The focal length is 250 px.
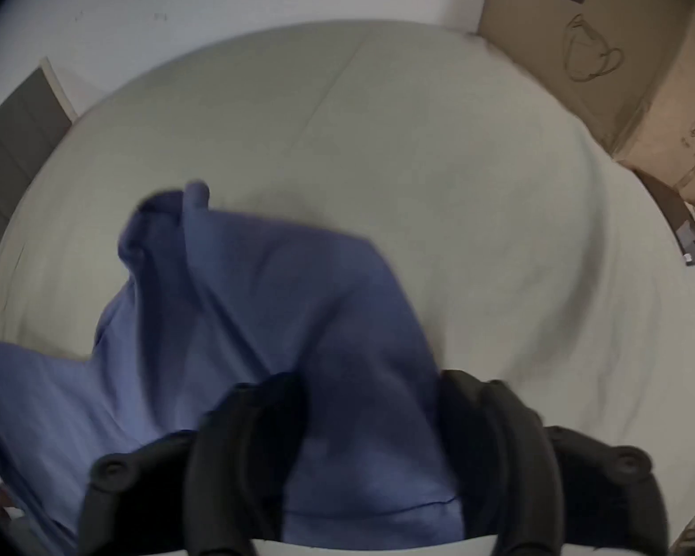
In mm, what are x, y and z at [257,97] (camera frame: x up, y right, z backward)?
(190, -101, -213)

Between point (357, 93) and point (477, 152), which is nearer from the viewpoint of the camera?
point (477, 152)

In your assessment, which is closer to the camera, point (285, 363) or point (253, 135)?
point (285, 363)

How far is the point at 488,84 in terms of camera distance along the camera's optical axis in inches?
9.05

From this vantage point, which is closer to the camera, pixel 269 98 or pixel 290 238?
pixel 290 238

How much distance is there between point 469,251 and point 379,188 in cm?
6.8

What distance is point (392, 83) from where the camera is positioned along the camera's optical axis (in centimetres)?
21.5

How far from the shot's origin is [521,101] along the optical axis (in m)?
0.22

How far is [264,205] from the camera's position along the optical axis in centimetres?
15.0

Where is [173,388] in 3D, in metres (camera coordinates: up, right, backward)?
(-0.060, -0.096, -0.109)

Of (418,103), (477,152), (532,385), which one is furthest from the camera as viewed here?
(418,103)

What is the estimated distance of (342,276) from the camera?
129mm

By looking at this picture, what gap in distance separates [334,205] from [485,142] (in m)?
0.15

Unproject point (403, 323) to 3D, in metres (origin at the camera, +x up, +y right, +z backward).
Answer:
(-0.022, 0.027, -0.118)

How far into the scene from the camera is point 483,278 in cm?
12.4

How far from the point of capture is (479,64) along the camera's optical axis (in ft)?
0.87

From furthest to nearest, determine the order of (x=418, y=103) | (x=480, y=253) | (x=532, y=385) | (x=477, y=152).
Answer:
(x=418, y=103) > (x=477, y=152) > (x=480, y=253) > (x=532, y=385)

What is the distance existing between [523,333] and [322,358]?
105 mm

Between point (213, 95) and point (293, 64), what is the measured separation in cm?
11.4

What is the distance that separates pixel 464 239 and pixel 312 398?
0.12m

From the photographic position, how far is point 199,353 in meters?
0.12

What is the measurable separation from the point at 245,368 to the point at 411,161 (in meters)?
0.17

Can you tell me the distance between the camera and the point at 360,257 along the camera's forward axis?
0.431ft
